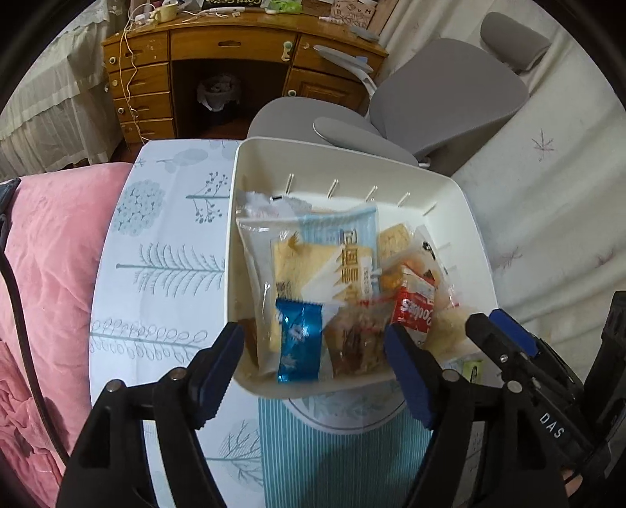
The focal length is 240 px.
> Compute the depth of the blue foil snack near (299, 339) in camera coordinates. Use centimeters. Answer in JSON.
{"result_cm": 18.4}
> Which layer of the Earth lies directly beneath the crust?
The mantle lies directly beneath the Earth's crust.
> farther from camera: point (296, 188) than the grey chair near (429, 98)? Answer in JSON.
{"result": false}
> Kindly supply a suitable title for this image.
Robotic Gripper Before a Container of Wrapped Goods in a Furnished Room.
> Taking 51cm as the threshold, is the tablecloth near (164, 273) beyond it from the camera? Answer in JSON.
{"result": false}
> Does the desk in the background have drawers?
Yes, the desk in the background has several drawers.
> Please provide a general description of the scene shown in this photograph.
A white plastic container holding assorted packaged items rests on a surface covered with a pale, plant-patterned cloth. Black and dark blue gripper parts extend into the foreground, with pink fabric to the left. A wooden desk, a grey office chair and light-coloured curtains are visible in the background.
